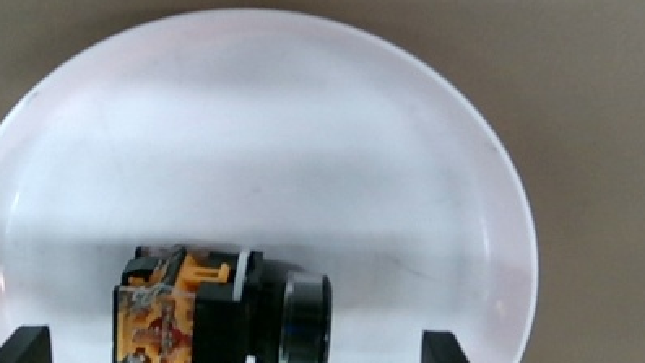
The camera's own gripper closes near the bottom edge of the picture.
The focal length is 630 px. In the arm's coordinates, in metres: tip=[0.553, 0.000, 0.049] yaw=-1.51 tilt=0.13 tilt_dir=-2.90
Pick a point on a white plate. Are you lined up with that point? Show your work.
White plate: at (291, 137)
Where the gripper would land: (244, 290)
Offset right in the picture ≈ 0.017 m
Offset up in the picture ≈ 0.041 m
Picture right, in the arm's axes = (cos(yaw), sin(yaw)) = (cos(-1.51), sin(-1.51)) = (0.061, -0.998)
Picture up, in the arm's axes = (-sin(yaw), cos(yaw)) = (0.998, 0.061)
Move = offset right × picture right + offset up × picture up = 0.017 × (0.061, -0.998) + 0.041 × (0.998, 0.061) = (0.042, -0.014) m
Goal = tip + move = (0.553, 0.000) + (0.042, -0.014) = (0.595, -0.014) m
Length of the move = √(0.042² + (-0.014)²) = 0.044 m
Lined up (within 0.02 m)? 0.044 ≥ 0.02, so no
